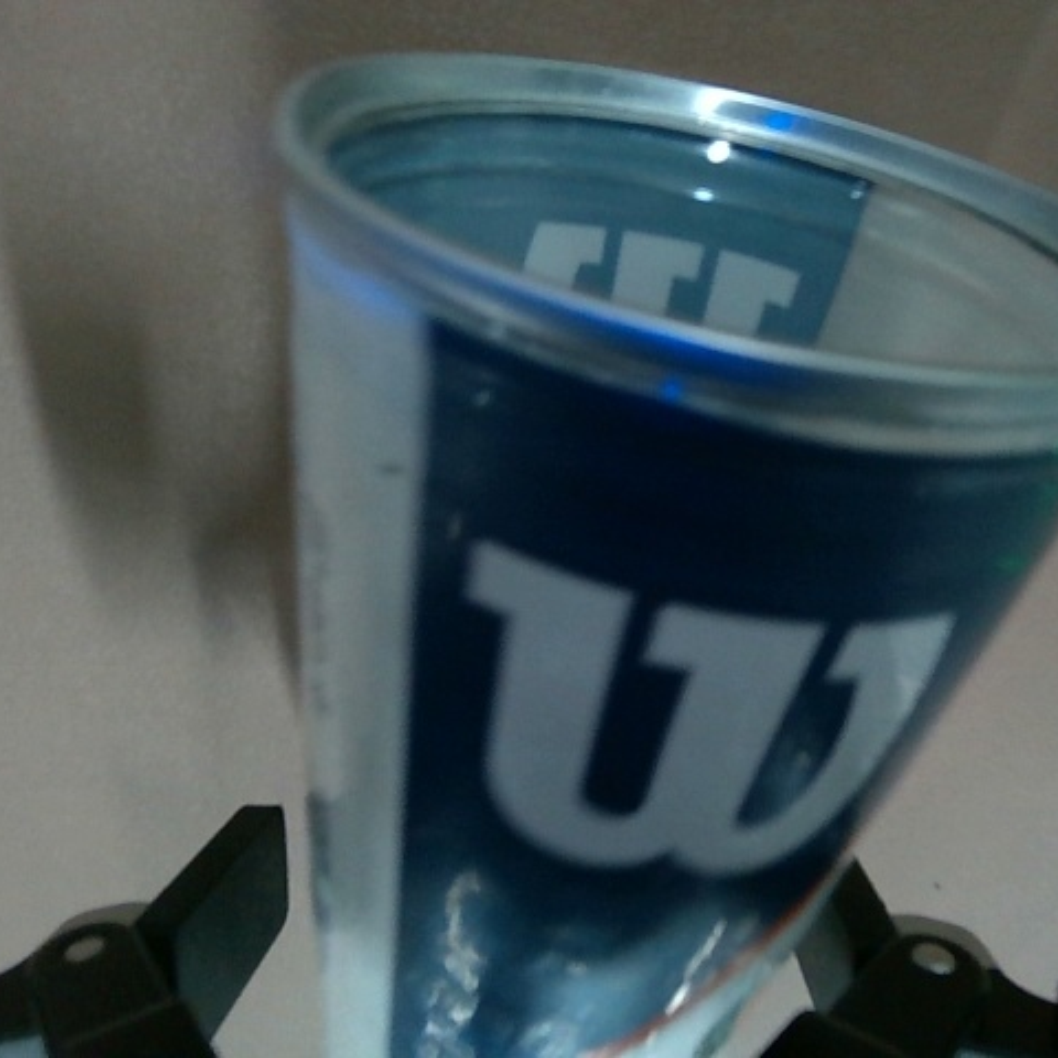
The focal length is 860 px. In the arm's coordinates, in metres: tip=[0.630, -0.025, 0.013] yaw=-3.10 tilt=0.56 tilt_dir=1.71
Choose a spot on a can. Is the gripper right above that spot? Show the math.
Can: pixel (710, 397)
Where the gripper would land: (538, 771)
Error right in the picture ~ 0.024 m
Error up in the picture ~ 0.102 m
Picture right, in the arm's axes = (cos(yaw), sin(yaw)) = (cos(-3.10), sin(-3.10)) = (-0.999, -0.042)
Picture up, in the arm's axes = (-sin(yaw), cos(yaw)) = (0.042, -0.999)
Move = error right * picture right + error up * picture up = 0.024 * (-0.999, -0.042) + 0.102 * (0.042, -0.999) = (-0.020, -0.103) m
New position = tip + move = (0.630, -0.025) + (-0.020, -0.103) = (0.610, -0.128) m
Length of the move = sqrt((-0.020)**2 + (-0.103)**2) = 0.105 m
Lined up (within 0.02 m)? 0.105 >= 0.02, so no
